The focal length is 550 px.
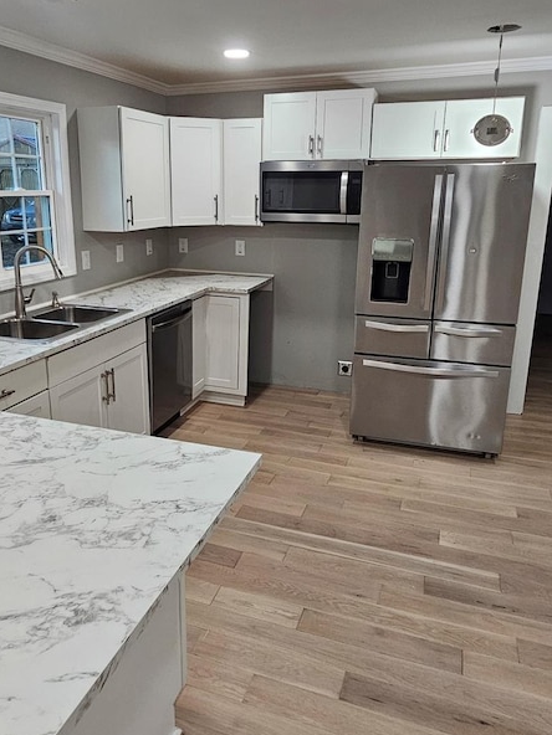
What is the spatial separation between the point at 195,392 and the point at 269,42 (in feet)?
7.67

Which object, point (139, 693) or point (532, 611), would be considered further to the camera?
point (532, 611)

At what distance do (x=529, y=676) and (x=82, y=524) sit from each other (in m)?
1.70

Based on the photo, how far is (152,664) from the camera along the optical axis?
54.6 inches

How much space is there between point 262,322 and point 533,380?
95.3 inches

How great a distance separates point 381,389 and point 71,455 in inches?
96.4

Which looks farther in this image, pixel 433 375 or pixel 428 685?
pixel 433 375

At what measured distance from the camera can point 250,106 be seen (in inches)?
160

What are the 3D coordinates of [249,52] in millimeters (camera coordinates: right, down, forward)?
(-158, -1859, 3121)

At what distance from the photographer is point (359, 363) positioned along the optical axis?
3540 millimetres

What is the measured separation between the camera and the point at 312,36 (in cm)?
280

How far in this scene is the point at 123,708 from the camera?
130 cm

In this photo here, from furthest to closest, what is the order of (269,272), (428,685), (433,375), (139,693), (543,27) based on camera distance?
(269,272)
(433,375)
(543,27)
(428,685)
(139,693)

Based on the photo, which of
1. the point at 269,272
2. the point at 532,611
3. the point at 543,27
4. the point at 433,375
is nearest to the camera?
the point at 532,611

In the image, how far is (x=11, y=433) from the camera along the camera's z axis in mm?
1498

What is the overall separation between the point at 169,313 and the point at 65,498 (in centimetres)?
234

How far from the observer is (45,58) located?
9.54 ft

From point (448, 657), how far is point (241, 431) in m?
2.01

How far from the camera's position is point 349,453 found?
356cm

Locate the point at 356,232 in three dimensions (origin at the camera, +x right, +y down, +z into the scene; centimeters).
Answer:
(60, -103, 417)

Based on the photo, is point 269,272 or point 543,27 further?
point 269,272

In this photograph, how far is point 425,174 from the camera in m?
3.12

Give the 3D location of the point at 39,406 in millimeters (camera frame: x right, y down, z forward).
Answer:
(-1040, 168, 2364)
